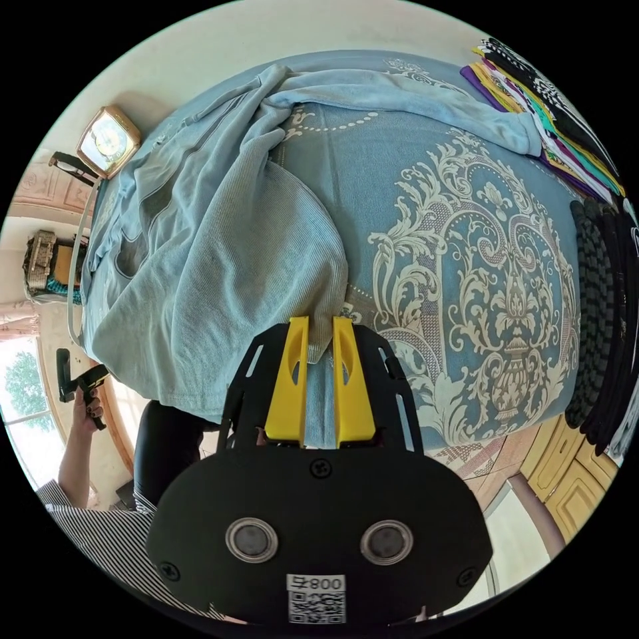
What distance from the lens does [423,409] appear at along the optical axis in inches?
7.39

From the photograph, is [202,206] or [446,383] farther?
[202,206]

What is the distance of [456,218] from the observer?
175 mm

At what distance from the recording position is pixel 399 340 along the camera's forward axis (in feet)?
0.648

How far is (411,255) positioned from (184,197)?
410mm

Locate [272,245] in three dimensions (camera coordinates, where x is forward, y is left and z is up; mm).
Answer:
(221, 59, 98)

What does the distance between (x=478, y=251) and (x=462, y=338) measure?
112 mm

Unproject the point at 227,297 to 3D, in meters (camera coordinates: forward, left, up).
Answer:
(0.222, 0.117, 0.034)

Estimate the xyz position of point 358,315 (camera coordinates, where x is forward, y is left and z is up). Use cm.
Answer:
(20.8, -4.5, 0.9)

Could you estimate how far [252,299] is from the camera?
0.225 metres

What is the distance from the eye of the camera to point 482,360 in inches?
6.79

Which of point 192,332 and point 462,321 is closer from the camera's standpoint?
point 462,321

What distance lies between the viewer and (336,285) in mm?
201

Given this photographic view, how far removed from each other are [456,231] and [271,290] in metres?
0.243

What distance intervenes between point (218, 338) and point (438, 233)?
31.7cm

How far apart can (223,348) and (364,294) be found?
20.0 centimetres

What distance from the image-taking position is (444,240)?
18.1 centimetres

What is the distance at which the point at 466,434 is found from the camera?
173 millimetres

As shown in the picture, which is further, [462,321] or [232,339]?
[232,339]

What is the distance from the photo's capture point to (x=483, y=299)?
172mm

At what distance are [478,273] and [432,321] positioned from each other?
0.297 ft
